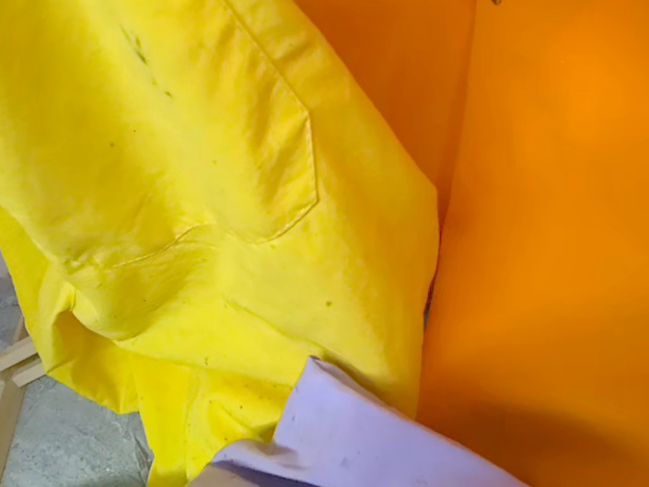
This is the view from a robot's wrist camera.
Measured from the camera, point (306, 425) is 25.5 centimetres away.
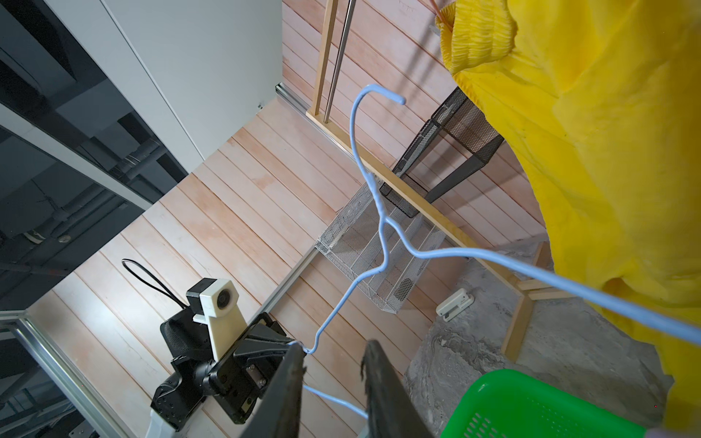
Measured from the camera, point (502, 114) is 37.8 centimetres away.
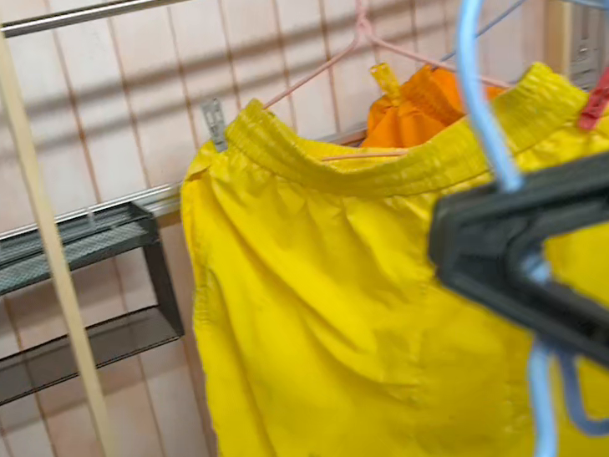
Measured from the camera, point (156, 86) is 66.4 centimetres away.
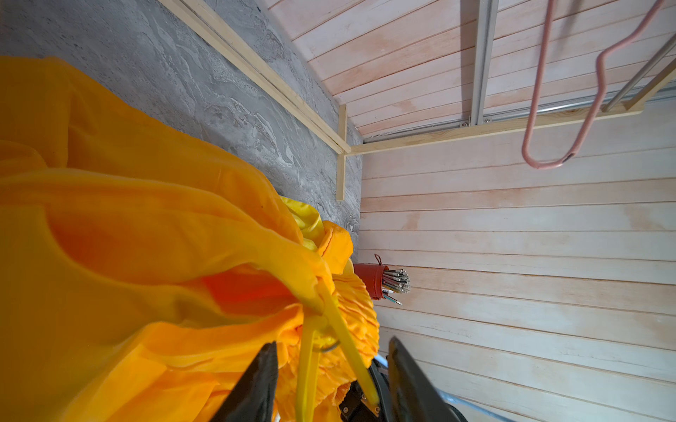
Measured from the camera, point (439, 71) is 61.1 centimetres away.
